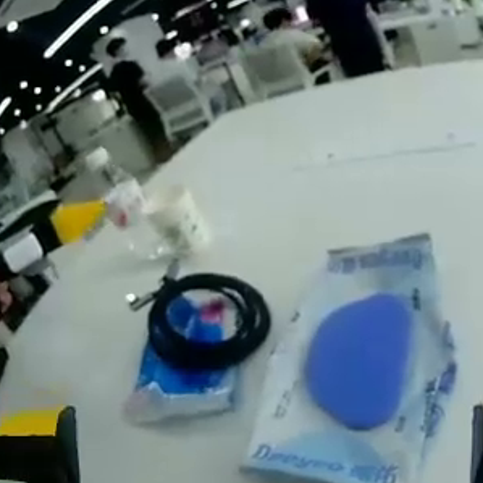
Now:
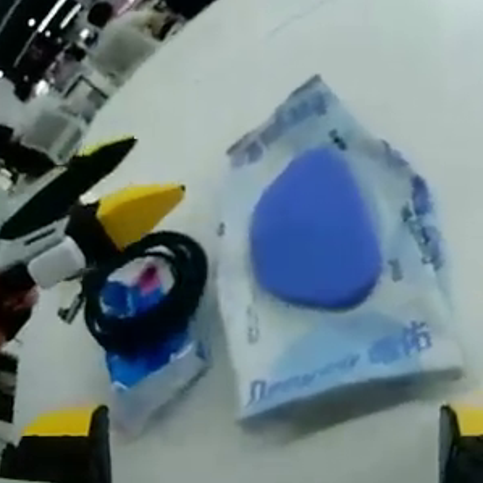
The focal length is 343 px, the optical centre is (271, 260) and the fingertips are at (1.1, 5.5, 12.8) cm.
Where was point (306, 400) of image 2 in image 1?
[297, 476]
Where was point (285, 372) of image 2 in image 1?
[289, 449]
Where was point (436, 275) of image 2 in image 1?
[424, 441]
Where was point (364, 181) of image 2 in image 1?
[415, 344]
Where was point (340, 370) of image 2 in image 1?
[327, 469]
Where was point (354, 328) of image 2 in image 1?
[350, 448]
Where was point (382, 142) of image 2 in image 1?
[445, 323]
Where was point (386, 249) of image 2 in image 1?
[403, 405]
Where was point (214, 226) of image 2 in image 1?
[290, 311]
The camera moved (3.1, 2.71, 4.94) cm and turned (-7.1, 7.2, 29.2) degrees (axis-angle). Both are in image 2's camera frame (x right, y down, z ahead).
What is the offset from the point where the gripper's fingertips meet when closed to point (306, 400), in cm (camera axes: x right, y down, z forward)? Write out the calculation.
Same point in image 1: (297, 476)
Lens distortion: too large to triangulate
Estimated depth ≈ 13.3 cm
Right of the camera ≈ 1.4 cm
Down from the camera ≈ 5.8 cm
From the fingertips = (right, down, depth) - fingertips = (1.4, 5.8, 13.3) - (1.1, 5.5, 12.8) = (0.3, 0.3, 0.5) cm
Between the fingers? maybe
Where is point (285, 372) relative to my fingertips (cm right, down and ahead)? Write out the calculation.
Same point in image 1: (289, 449)
Lens distortion: too large to triangulate
Estimated depth ≈ 15.9 cm
Right of the camera ≈ 0.6 cm
Down from the camera ≈ 5.4 cm
From the fingertips = (right, down, depth) - fingertips = (0.6, 5.4, 15.9) - (1.1, 5.5, 12.8) = (-0.5, -0.1, 3.1) cm
Between the fingers? no
